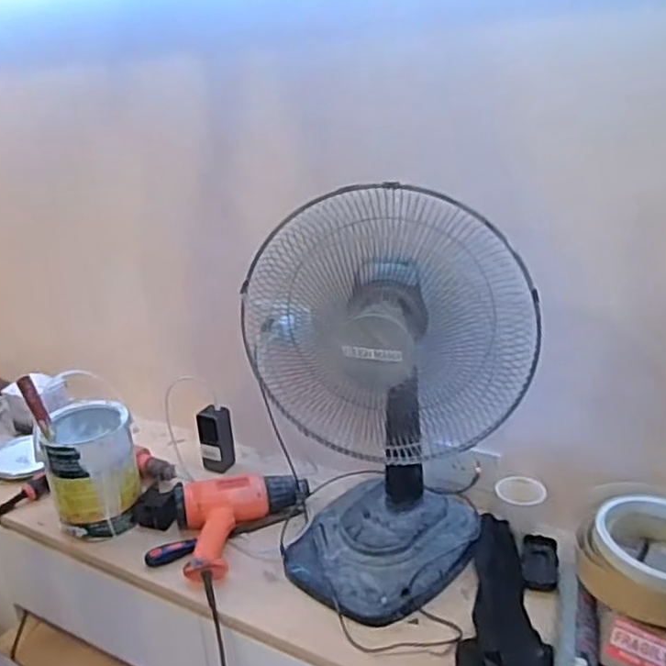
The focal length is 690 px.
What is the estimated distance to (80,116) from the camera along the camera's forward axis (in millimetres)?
1384

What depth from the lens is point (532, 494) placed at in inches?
46.24

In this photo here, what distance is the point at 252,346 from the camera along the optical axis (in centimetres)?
102.9

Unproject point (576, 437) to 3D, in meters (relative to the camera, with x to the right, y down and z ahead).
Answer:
(0.389, 0.168, 1.167)

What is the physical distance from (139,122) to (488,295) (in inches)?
31.21

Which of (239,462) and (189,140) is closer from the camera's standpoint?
(189,140)

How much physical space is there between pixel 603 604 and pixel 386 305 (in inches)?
19.62

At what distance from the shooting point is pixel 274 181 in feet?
4.153

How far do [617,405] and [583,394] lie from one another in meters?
0.051

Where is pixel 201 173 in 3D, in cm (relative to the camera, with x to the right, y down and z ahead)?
(-25.7, -30.6, 130.8)

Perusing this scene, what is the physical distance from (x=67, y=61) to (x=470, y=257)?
92.9 cm

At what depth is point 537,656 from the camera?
36.41 inches

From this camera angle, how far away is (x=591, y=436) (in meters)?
1.157

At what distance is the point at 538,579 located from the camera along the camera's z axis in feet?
3.625

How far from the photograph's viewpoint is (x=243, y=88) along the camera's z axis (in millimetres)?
1204

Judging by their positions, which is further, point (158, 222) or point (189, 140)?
point (158, 222)

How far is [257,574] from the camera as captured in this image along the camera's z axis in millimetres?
1128

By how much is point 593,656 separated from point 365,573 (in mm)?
324

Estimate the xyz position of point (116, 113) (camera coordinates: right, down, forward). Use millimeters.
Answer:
(-438, -440, 1344)

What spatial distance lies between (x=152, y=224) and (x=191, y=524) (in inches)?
24.57
